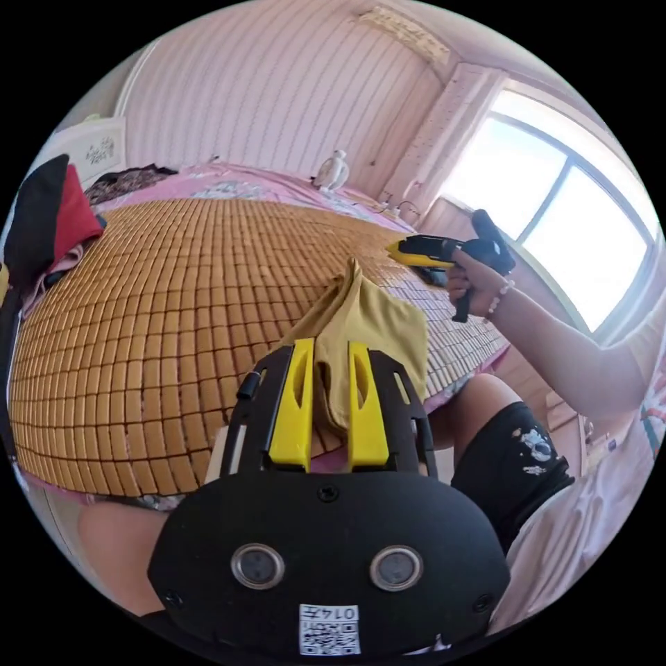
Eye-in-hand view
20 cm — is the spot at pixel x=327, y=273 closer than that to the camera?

No.

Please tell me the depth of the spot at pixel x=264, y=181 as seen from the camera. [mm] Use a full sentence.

From the viewpoint of this photo, the spot at pixel x=264, y=181 is 880 mm away.

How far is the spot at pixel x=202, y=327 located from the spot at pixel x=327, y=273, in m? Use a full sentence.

The Euclidean distance from the spot at pixel x=202, y=327 to the spot at pixel x=327, y=273 measures 0.296 m.

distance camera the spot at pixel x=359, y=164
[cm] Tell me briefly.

The depth of the spot at pixel x=359, y=164 is 151.0 cm.

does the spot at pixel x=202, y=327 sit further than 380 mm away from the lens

No.

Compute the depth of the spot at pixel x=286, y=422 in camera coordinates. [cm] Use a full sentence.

In camera coordinates, the spot at pixel x=286, y=422 has a depth of 7.1 cm.

